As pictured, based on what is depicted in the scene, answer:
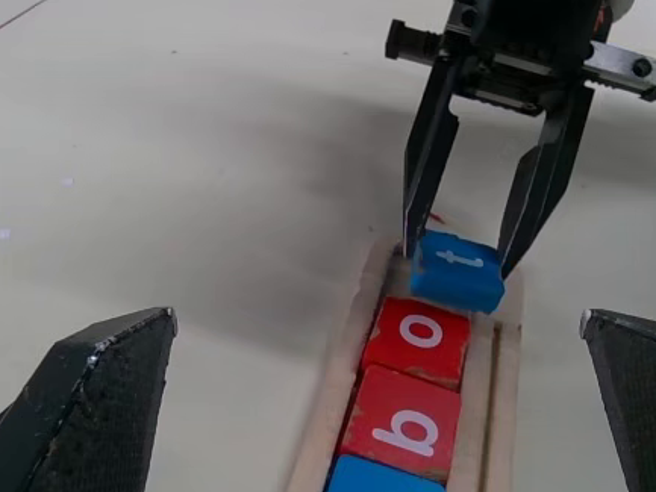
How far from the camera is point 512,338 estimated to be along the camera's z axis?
198 mm

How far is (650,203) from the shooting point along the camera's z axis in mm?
273

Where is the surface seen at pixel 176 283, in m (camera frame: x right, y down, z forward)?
(-0.053, 0.014, 0.208)

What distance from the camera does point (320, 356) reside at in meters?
0.193

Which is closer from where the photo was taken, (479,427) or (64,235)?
(479,427)

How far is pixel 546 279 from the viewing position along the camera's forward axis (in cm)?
22.7

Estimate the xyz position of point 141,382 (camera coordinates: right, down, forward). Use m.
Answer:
(-0.027, 0.020, 0.087)

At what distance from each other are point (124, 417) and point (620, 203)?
25.2cm

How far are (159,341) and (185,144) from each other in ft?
0.604

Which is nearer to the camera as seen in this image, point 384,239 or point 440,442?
point 440,442

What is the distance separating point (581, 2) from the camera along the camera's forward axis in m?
0.180

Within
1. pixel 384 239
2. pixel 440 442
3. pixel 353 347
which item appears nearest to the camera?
pixel 440 442

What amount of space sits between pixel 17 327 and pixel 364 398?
0.369ft

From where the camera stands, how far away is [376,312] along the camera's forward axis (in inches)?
7.94

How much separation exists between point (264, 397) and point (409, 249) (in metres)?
0.070

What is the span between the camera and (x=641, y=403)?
0.276ft

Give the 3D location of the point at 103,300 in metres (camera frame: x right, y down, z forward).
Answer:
(-0.075, 0.019, 0.199)

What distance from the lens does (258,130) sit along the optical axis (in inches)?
11.06

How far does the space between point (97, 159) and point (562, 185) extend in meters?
0.184

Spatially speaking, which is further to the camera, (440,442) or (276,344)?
(276,344)

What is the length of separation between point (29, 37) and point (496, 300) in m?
0.283

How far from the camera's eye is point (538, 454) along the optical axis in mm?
172

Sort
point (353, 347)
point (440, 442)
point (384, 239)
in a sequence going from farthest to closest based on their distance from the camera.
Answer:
point (384, 239), point (353, 347), point (440, 442)
